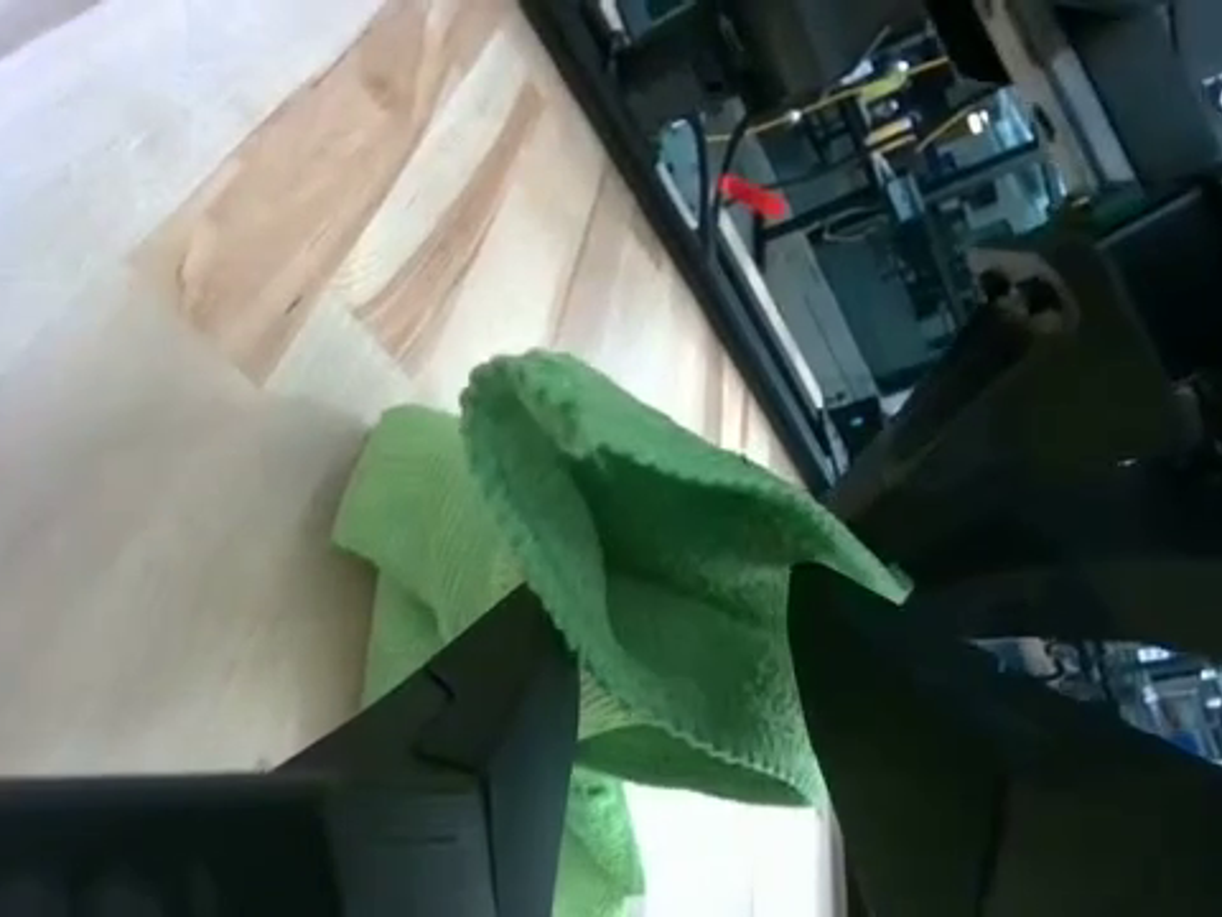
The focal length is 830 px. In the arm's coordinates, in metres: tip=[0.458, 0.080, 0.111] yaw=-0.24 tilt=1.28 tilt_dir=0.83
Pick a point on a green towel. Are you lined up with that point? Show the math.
Green towel: pixel (561, 495)
Where the gripper would land if lowered vertically: (687, 603)
Gap right in the picture ≈ -0.022 m
Gap up in the picture ≈ 0.007 m
Picture right, in the arm's axes = (cos(yaw), sin(yaw)) = (cos(-0.24), sin(-0.24)) = (0.971, -0.238)
Picture up, in the arm's axes = (-sin(yaw), cos(yaw)) = (0.238, 0.971)
Move = gap right · picture right + gap up · picture up = -0.022 · (0.971, -0.238) + 0.007 · (0.238, 0.971) = (-0.020, 0.012) m
New position = tip + move = (0.458, 0.080) + (-0.020, 0.012) = (0.438, 0.092) m
Length of the move = √((-0.020)² + 0.012²) = 0.023 m
Lined up (within 0.02 m)? 0.023 ≥ 0.02, so no
